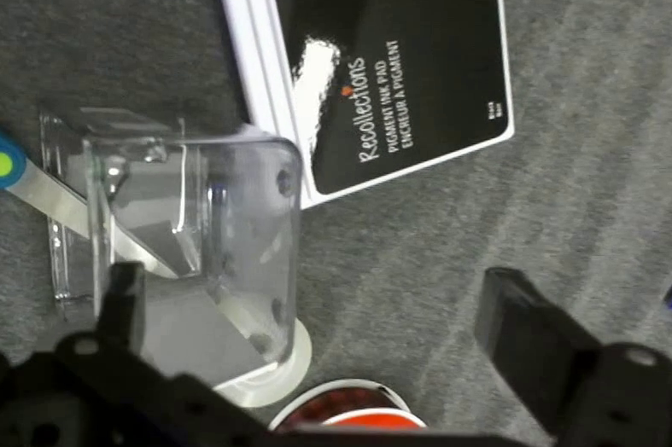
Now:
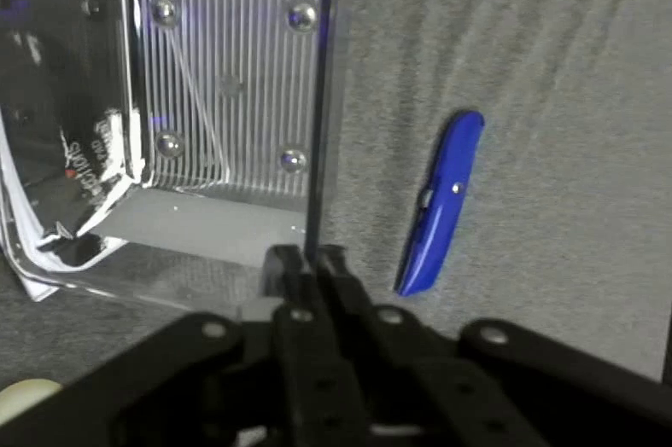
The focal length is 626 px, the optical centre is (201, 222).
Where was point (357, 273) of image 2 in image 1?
[624, 271]
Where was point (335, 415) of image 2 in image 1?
on the gripper
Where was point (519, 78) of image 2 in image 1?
out of view
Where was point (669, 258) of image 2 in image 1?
out of view
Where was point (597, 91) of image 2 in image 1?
out of view
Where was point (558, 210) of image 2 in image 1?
out of view
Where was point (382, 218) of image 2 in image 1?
out of view
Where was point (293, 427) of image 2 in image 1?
on the gripper
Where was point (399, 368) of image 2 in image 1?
on the gripper
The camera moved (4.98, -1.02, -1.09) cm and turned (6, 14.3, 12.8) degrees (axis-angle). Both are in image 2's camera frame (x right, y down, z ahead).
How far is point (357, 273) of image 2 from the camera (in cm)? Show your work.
In image 1: (624, 271)
Lens distortion: small
With the camera's turn undone = (624, 271) rotated by (-6, -14.3, -12.8) degrees = (435, 259)
Disparity in x = 435 - 357 = 78 px
Pixels from centre = 435 - 201 = 234 px
Depth = (focal length * move right - pixels from centre * move ahead) / disparity = (626 * 4.98 - 234 * (-1.09)) / 78 = (3117.48 - (-255.06)) / 78 = 3372.54 / 78 = 43.2 cm
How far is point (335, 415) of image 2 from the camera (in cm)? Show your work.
In image 1: it moves with the camera, so can't triangulate
Depth ~ 9.0 cm
